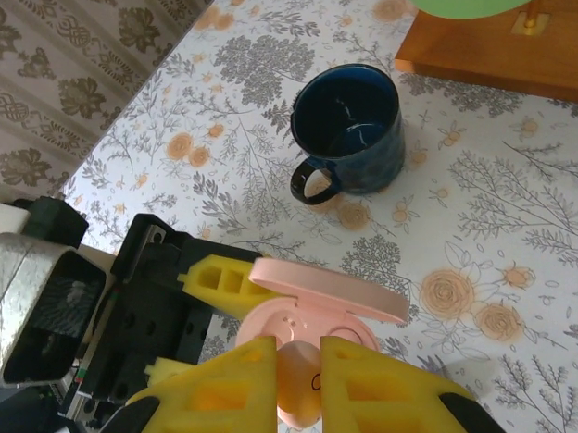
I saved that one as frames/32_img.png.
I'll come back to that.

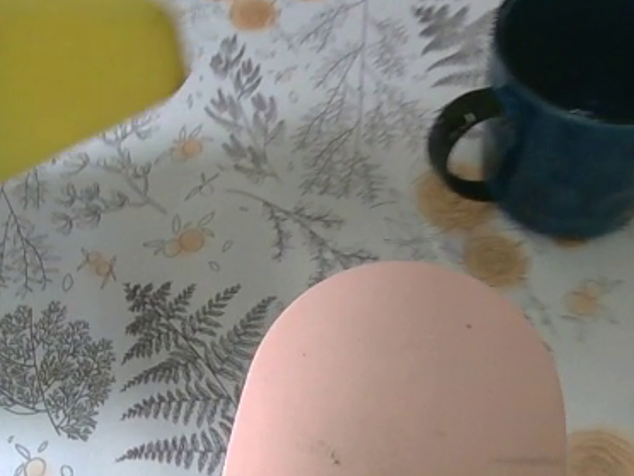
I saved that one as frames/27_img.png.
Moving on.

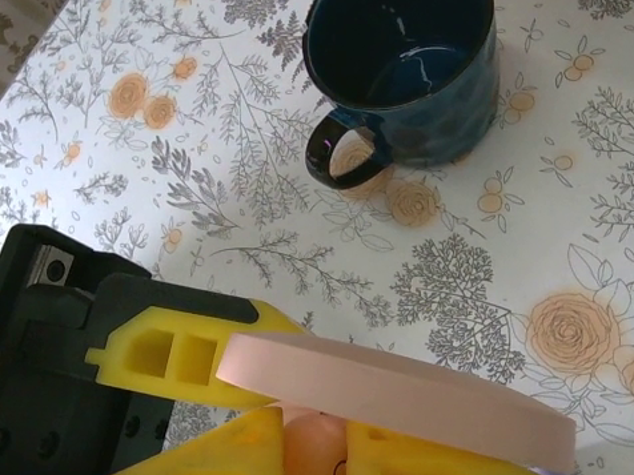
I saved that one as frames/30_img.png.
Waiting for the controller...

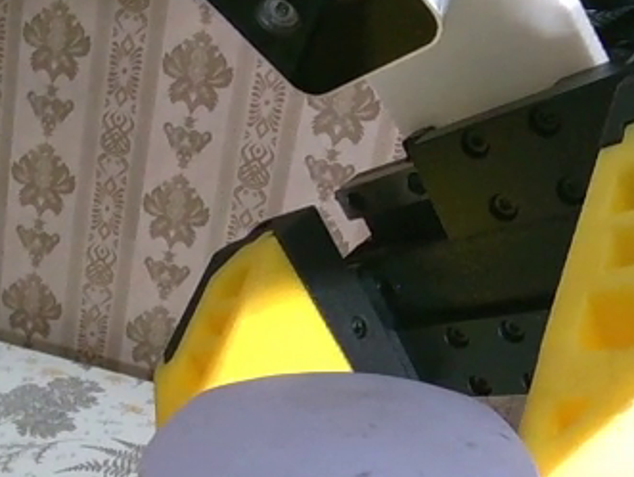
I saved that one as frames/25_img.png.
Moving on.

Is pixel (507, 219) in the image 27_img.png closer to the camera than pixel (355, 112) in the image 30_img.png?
no

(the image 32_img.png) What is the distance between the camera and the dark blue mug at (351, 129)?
36.5 centimetres

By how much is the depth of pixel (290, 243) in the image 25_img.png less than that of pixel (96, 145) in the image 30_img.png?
24.4 centimetres

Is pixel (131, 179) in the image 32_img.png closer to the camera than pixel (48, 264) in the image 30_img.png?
no

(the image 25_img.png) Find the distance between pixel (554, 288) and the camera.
16.2 centimetres

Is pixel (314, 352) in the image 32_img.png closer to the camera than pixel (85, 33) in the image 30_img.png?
yes

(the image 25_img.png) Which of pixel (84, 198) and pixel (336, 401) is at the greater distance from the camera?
pixel (84, 198)

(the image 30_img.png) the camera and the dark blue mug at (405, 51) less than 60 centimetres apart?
yes

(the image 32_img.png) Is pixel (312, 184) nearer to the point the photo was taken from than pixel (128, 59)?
yes

